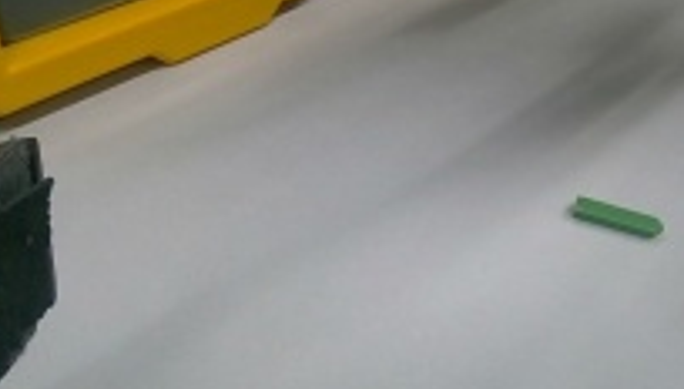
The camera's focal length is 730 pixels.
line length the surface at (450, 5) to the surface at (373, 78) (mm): 73
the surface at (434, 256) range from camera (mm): 213
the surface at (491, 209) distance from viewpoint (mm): 228
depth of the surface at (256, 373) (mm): 183
